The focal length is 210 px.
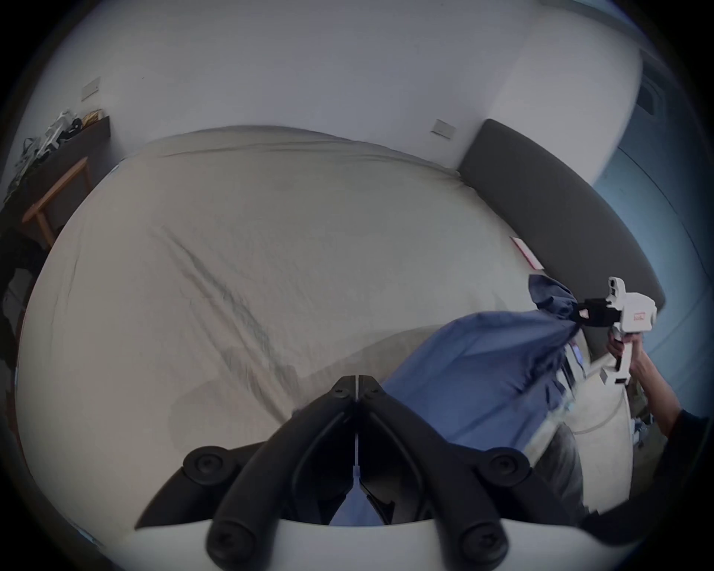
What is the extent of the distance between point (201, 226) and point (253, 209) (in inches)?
4.90

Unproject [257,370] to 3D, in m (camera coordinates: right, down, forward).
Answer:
(-0.131, 0.111, 0.244)

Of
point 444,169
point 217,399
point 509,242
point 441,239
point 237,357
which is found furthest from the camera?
point 444,169

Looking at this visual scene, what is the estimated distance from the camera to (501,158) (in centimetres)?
92.6

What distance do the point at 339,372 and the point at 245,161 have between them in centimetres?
69.1

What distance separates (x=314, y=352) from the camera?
0.286m

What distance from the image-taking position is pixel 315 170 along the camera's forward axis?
0.627 metres

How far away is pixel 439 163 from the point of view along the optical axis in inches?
49.11

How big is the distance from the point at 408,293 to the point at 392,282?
0.127ft

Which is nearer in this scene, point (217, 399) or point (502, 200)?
point (217, 399)

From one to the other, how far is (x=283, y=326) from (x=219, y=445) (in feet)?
0.623

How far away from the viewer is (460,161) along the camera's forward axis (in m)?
1.234

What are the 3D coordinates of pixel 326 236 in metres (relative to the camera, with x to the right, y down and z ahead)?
(-0.065, -0.105, 0.437)

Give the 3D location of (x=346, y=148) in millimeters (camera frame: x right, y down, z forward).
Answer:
(-52, -643, 852)

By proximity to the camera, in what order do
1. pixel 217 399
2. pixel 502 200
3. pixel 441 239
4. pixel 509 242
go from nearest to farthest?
pixel 217 399 < pixel 441 239 < pixel 509 242 < pixel 502 200

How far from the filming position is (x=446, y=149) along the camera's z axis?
1160 mm

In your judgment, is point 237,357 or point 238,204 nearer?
point 237,357

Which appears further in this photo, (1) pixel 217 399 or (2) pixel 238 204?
(2) pixel 238 204

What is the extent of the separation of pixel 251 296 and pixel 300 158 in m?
0.605

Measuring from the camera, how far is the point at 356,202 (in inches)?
22.12

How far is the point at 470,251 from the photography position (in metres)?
0.604

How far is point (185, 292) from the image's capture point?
0.265 m

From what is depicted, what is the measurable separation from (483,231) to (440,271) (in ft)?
1.510
